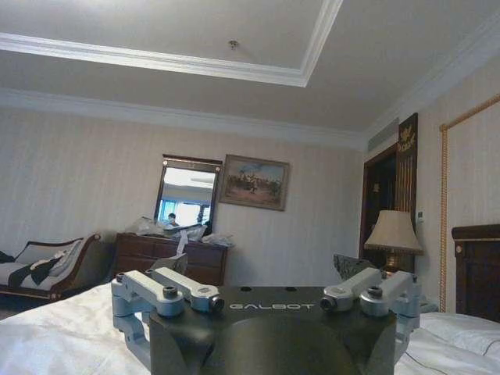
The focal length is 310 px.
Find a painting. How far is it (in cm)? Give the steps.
Location: (255, 183)
Edges: (223, 178), (286, 187)
Apparent size = sqrt((286 - 223)**2 + (187 - 178)**2) = 64 px
True size ~ 80.0 cm
Depth = focal length * true size / apparent size = 310 * 80.0 / 64 = 387.5 cm
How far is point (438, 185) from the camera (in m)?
2.315
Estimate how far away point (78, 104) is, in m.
3.962
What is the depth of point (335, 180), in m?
3.871
